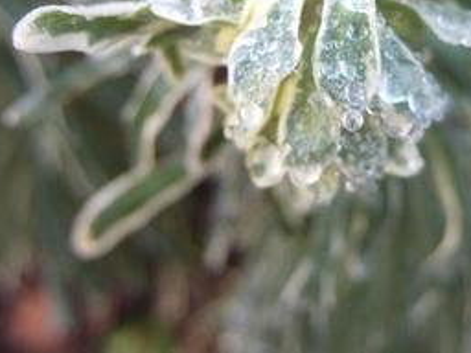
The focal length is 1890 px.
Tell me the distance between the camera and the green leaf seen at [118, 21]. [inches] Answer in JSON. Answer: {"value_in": 8.7}
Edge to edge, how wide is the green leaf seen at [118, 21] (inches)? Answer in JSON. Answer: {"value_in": 0.2}
